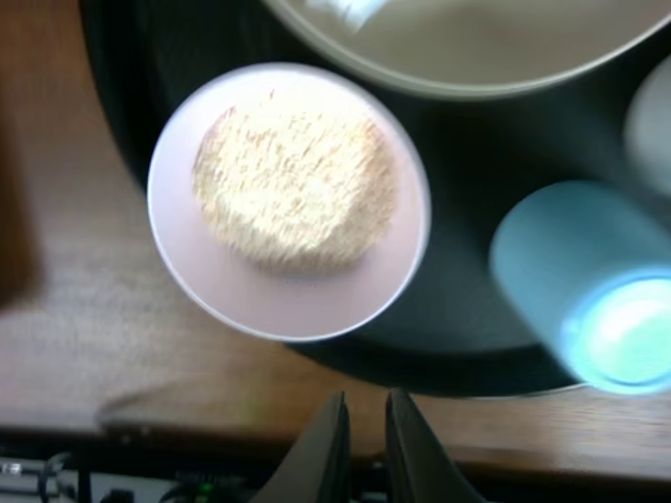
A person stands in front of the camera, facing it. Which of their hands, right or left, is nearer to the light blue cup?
Left
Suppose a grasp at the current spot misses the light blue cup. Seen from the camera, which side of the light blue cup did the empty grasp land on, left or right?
Left
